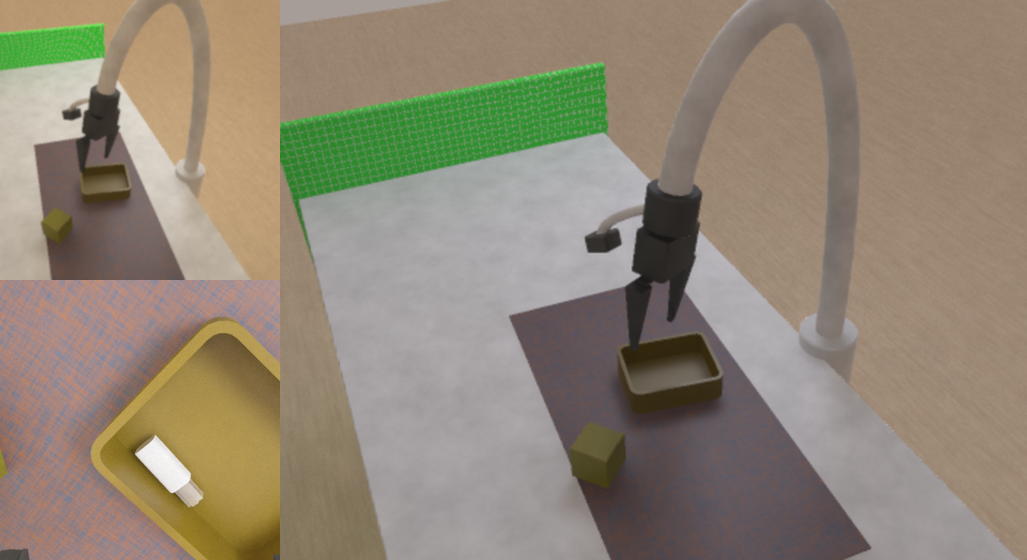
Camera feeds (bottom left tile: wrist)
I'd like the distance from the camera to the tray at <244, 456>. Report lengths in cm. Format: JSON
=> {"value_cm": 21.7}
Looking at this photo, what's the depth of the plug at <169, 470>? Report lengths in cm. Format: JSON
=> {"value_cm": 21.6}
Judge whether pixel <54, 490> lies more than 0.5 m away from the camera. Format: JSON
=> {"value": false}
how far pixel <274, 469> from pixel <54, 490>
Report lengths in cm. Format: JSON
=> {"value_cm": 15.1}
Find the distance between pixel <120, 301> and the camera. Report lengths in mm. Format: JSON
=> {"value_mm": 204}
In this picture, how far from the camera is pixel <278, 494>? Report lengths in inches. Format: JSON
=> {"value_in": 8.7}
